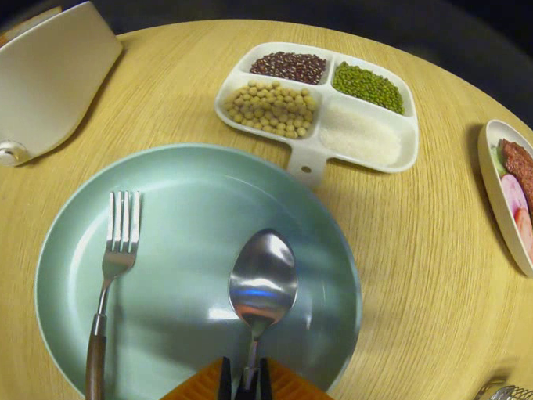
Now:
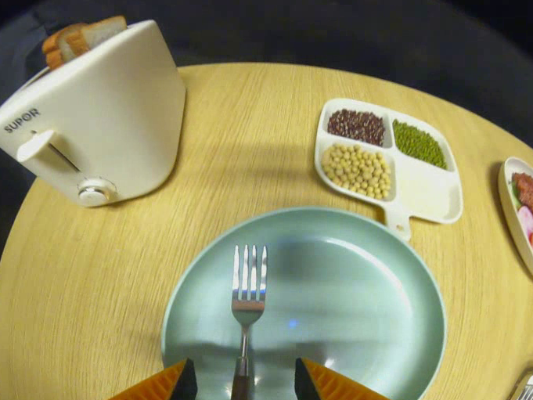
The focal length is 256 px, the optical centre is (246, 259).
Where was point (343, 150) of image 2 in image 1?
[260, 88]
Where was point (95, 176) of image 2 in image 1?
[4, 140]
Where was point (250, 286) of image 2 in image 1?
[123, 236]
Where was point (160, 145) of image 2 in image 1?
[64, 105]
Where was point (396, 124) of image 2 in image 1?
[342, 65]
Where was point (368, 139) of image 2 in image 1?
[297, 77]
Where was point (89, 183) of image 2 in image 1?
[1, 146]
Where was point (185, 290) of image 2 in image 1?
[55, 240]
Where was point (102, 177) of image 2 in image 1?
[11, 140]
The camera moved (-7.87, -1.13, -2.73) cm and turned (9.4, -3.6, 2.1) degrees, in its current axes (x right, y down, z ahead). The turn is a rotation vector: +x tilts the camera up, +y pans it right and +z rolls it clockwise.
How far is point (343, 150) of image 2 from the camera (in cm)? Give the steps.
Match in image 1: (260, 88)
Lens distortion: too large to triangulate
Depth by eye: about 21.8 cm
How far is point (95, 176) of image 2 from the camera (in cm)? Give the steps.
Match in image 1: (4, 140)
Lens distortion: too large to triangulate
Depth by eye: about 17.3 cm
